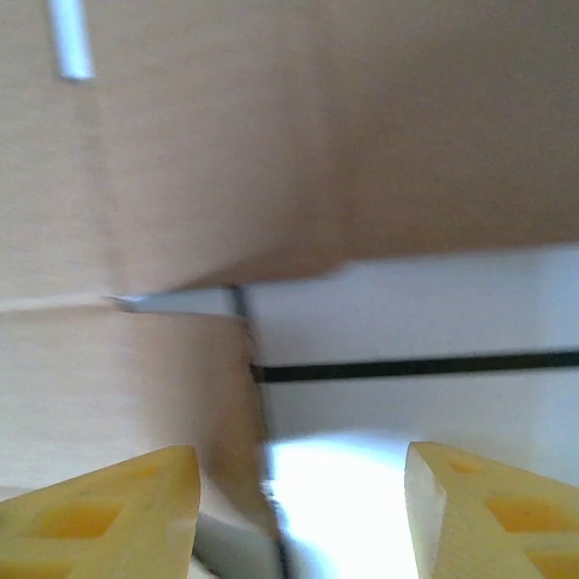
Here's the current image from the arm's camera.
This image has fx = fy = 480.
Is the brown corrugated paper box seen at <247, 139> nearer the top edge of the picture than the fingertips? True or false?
true
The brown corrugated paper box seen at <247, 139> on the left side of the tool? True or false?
true
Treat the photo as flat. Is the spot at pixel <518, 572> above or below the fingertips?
below
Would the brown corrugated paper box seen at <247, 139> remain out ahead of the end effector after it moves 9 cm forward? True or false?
false
